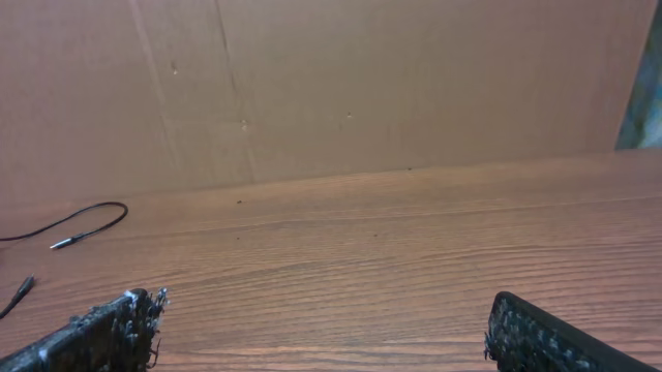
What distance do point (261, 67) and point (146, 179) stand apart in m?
0.33

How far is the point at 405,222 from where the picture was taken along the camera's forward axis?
476 mm

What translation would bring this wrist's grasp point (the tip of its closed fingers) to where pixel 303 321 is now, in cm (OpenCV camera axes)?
(-2.4, 10.3, 24.0)

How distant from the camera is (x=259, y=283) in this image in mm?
394

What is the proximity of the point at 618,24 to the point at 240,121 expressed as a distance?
2.085 feet

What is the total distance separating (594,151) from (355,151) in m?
0.43

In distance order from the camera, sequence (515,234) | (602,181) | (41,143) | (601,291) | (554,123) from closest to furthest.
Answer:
(601,291) → (515,234) → (602,181) → (554,123) → (41,143)

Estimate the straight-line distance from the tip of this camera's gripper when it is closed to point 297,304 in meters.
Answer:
0.28

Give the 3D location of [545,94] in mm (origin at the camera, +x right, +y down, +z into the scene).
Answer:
(372, -153, 569)

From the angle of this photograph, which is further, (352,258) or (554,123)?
(554,123)

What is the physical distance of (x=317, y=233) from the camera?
47.7 centimetres

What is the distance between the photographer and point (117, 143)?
25.12 inches

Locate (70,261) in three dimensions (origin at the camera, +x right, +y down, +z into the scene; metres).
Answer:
(-0.372, 0.112, 0.480)

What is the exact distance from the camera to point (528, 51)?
0.54 meters

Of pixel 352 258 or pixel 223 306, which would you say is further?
pixel 352 258

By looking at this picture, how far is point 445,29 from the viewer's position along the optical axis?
0.54 meters

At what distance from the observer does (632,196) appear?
0.47 m

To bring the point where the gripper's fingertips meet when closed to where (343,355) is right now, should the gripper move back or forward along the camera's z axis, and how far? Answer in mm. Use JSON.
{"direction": "forward", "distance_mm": 200}

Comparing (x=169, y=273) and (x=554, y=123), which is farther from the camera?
(x=554, y=123)

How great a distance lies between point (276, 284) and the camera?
388 mm

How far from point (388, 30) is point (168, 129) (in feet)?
1.41

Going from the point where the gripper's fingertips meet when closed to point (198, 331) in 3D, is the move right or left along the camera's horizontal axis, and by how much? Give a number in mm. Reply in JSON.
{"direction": "left", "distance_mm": 131}

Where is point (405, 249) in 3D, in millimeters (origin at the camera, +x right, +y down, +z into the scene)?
(97, 82, 420)

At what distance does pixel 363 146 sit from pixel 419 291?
324mm

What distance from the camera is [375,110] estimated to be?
592mm

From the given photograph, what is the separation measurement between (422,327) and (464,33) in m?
0.46

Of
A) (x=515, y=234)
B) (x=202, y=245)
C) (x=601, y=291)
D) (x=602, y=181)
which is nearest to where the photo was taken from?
(x=601, y=291)
